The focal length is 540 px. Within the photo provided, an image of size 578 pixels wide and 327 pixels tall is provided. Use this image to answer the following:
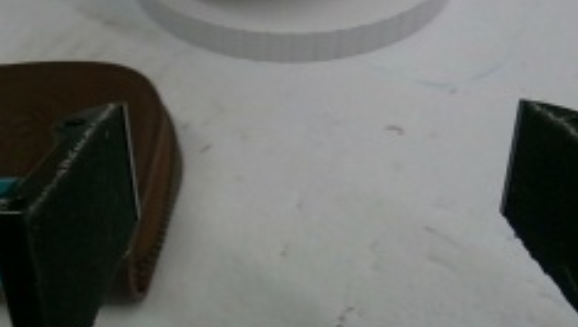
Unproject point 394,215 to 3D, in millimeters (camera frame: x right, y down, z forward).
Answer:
(35, 17, 180)

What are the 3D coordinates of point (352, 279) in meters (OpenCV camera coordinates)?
(0.020, 0.035, 0.165)

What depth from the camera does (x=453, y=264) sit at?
0.168 metres

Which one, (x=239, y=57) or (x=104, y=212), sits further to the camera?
(x=239, y=57)

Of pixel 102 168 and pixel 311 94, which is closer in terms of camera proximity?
pixel 102 168

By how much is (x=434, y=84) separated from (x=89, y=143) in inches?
6.44

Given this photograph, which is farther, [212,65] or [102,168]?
[212,65]

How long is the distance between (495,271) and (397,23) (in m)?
0.117

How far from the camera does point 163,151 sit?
0.167 m

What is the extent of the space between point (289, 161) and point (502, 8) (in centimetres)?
13.8

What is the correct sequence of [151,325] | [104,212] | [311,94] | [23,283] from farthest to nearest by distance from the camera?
[311,94], [151,325], [104,212], [23,283]

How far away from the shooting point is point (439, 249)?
6.76 inches

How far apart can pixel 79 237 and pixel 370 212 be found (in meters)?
0.114

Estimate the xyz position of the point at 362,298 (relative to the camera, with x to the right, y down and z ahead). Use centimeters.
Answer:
(2.2, 4.0, 16.1)

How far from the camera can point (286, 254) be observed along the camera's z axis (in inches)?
6.70

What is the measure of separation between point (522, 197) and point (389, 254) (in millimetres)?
71

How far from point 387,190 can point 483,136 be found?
4.6cm

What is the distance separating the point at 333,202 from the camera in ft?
0.601

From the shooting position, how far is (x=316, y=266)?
0.168 metres

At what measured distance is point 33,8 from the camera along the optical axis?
0.257 metres

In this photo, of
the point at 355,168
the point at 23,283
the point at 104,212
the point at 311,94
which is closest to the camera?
the point at 23,283

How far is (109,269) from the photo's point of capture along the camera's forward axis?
0.095m

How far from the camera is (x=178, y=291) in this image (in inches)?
6.37
